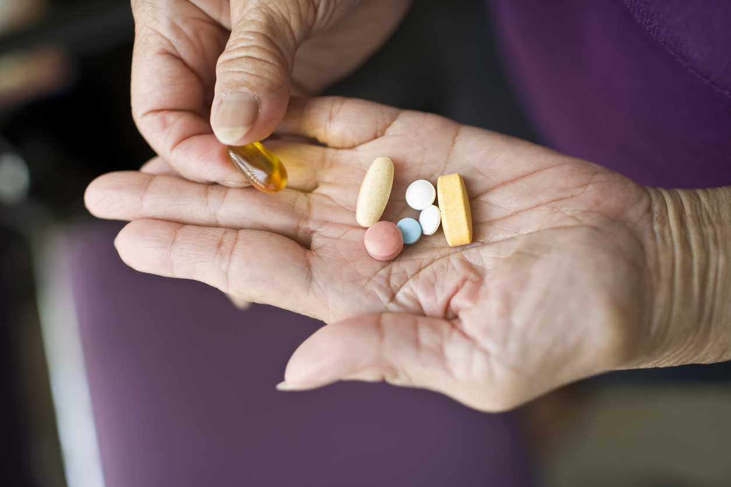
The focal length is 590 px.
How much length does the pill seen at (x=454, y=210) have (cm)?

1.8 cm

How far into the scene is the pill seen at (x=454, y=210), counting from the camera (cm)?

14.8 cm

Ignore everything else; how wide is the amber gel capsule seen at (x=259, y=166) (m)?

0.009 m

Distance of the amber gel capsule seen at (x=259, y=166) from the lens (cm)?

15.0 cm

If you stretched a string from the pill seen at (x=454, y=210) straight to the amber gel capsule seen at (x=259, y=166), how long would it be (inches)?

2.0 in

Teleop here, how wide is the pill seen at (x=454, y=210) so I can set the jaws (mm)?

7 mm

